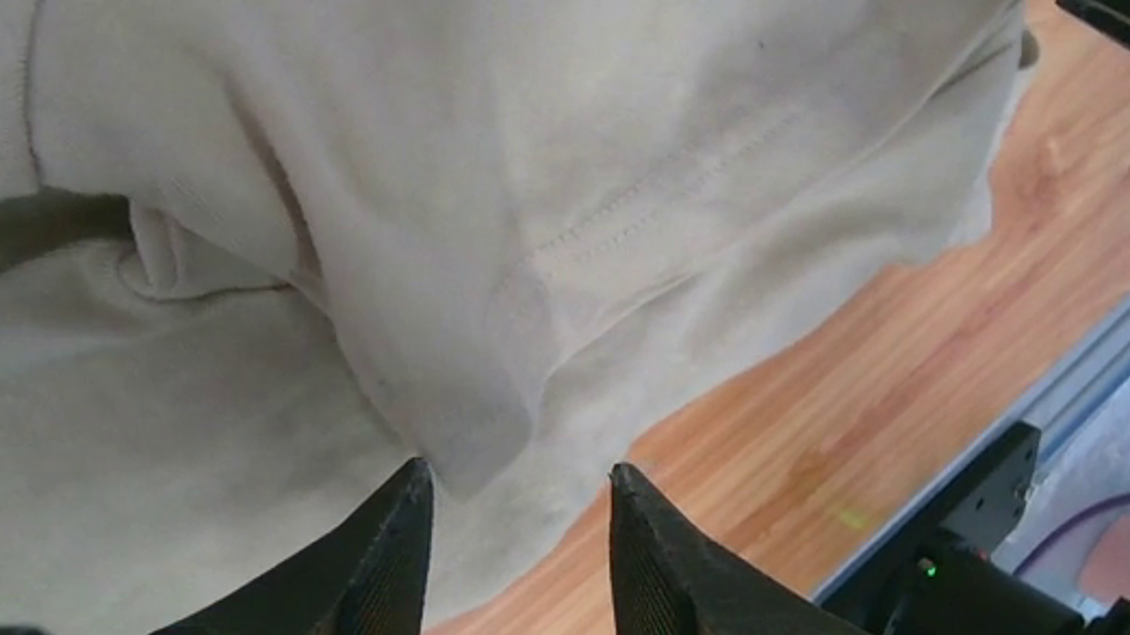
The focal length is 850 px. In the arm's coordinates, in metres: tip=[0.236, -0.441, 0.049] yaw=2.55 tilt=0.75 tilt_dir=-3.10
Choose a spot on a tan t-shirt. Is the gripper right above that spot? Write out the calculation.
Tan t-shirt: at (469, 109)
Going straight down, the gripper lands at: (478, 461)
Error right in the picture ≈ 0.010 m
Error up in the picture ≈ 0.061 m
Picture right, in the arm's axes = (cos(yaw), sin(yaw)) = (cos(2.55), sin(2.55)) = (-0.830, 0.558)
Picture up, in the arm's axes = (-sin(yaw), cos(yaw)) = (-0.558, -0.830)
Move = error right × picture right + error up × picture up = 0.010 × (-0.830, 0.558) + 0.061 × (-0.558, -0.830) = (-0.042, -0.045) m
New position = tip + move = (0.236, -0.441) + (-0.042, -0.045) = (0.194, -0.486) m
Distance to move = √((-0.042)² + (-0.045)²) = 0.062 m
Lined up (within 0.02 m)? 0.062 ≥ 0.02, so no
